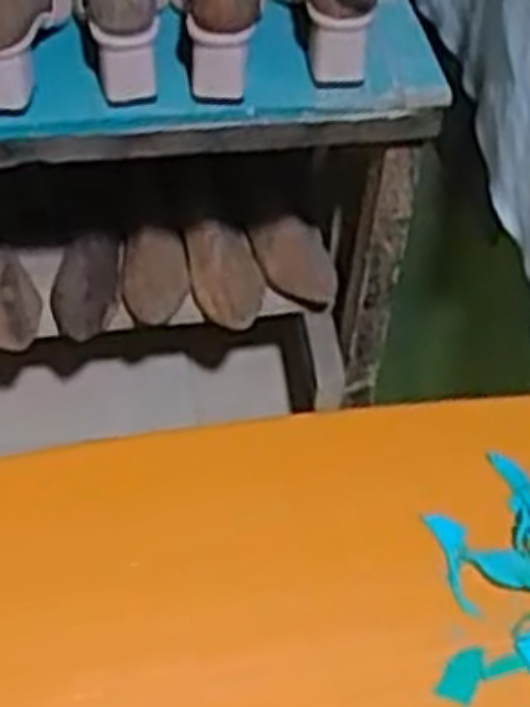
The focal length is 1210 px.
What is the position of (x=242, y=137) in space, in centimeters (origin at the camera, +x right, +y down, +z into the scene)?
(-2.1, -19.1, 107.8)

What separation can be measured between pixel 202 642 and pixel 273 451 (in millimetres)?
114

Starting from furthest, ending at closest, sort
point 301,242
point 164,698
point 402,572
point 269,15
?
point 301,242 → point 269,15 → point 402,572 → point 164,698

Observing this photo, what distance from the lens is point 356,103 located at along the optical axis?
1.081 m

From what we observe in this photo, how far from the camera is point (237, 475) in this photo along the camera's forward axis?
0.631 m

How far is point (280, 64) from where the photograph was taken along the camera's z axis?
1110 mm

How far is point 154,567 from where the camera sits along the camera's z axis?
0.588 meters

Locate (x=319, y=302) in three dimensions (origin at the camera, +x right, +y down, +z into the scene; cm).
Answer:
(6.2, -5.9, 139.7)

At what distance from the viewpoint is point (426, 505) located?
646 millimetres

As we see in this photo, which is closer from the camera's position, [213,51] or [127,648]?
[127,648]

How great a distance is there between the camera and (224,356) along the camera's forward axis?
1.646 meters

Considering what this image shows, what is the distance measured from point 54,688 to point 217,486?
0.441 ft

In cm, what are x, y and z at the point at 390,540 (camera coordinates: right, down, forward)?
(6.3, 9.5, 62.7)

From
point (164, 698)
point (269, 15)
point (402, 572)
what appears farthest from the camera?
point (269, 15)

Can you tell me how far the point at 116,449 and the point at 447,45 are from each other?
2.450 feet

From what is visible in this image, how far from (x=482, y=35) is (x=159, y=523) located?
69.3 cm

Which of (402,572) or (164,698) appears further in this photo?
(402,572)

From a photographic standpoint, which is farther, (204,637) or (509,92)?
(509,92)

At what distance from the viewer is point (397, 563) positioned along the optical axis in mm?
620

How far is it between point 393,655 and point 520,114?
550mm

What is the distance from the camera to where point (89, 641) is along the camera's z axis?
561 mm

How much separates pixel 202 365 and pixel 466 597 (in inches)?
41.17

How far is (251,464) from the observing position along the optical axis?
63.5 centimetres
